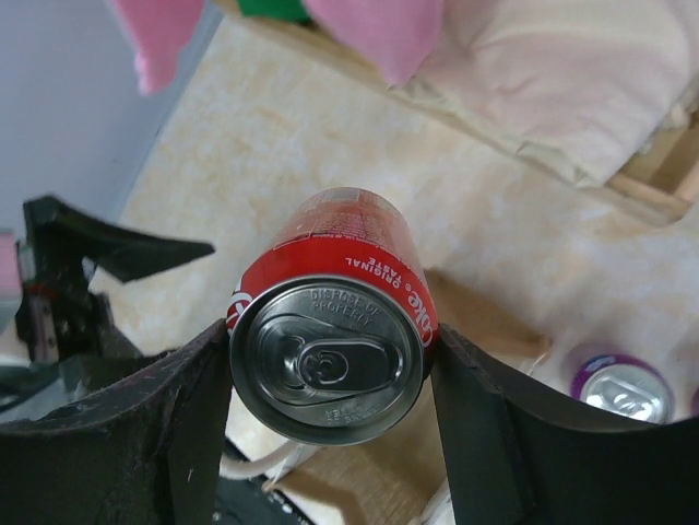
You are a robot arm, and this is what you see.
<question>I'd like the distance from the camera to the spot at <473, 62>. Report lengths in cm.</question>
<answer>Roughly 39.1 cm from the viewpoint.</answer>
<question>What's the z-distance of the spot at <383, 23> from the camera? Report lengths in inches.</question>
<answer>10.8 in, roughly.</answer>
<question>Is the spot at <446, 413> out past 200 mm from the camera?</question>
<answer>No</answer>
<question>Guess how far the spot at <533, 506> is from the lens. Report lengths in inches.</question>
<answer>Roughly 2.6 in.</answer>
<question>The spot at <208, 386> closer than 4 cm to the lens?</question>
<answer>No</answer>
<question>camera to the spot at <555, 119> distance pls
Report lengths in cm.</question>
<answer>33.4 cm.</answer>
